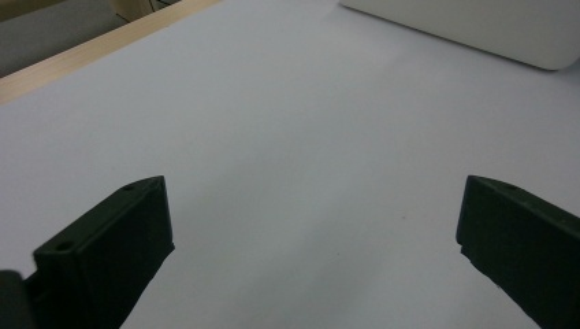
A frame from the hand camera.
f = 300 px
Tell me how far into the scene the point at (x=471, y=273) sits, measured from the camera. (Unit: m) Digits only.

0.178

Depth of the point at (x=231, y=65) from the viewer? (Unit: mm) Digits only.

320

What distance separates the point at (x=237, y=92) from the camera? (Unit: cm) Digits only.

29.1

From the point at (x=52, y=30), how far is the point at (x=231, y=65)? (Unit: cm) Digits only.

196.1

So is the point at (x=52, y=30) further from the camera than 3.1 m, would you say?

no

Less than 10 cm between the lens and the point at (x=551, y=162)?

no

